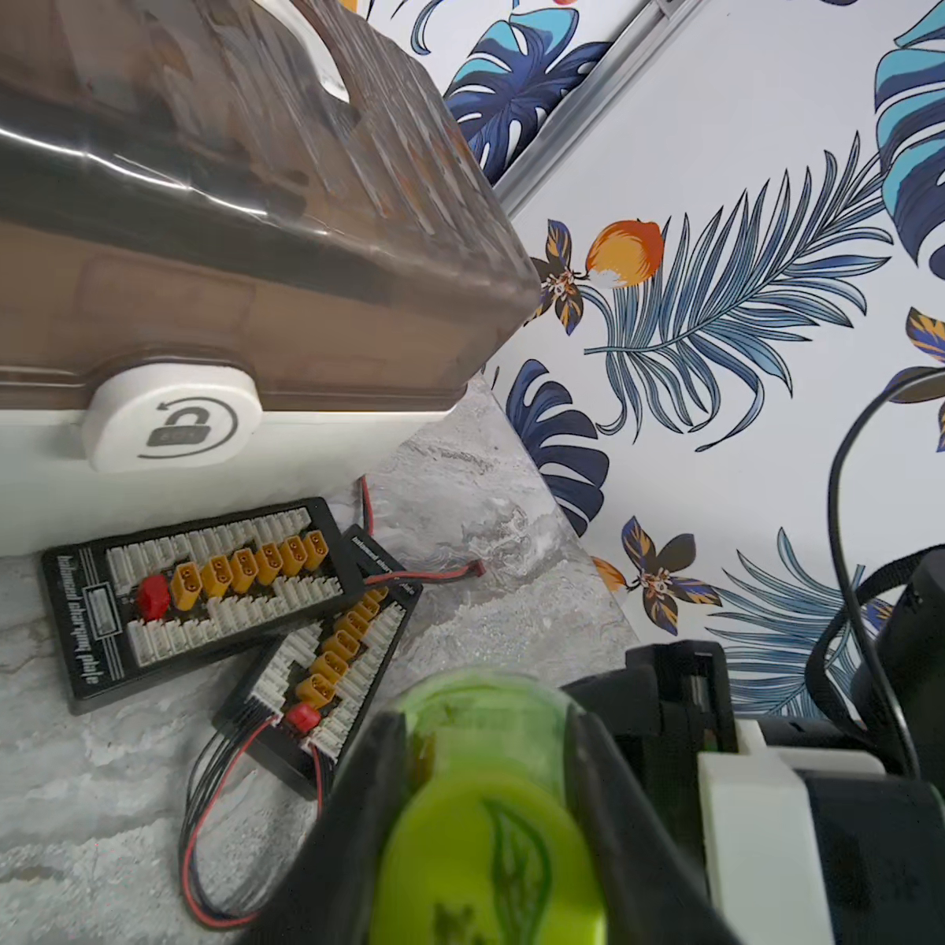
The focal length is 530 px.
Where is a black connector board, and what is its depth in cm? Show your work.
Location: (168, 598)
Edge pixels: (190, 521), (220, 658)
Size in the image = √((220 − 190)² + (658 − 521)²) = 140 px
Real size ≈ 7.0 cm
Distance from the camera = focal length × real size / size in the image = 530 × 7.0 / 140 = 26.5 cm
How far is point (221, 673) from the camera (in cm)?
27.4
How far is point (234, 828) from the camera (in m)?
0.249
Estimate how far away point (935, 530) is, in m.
0.487
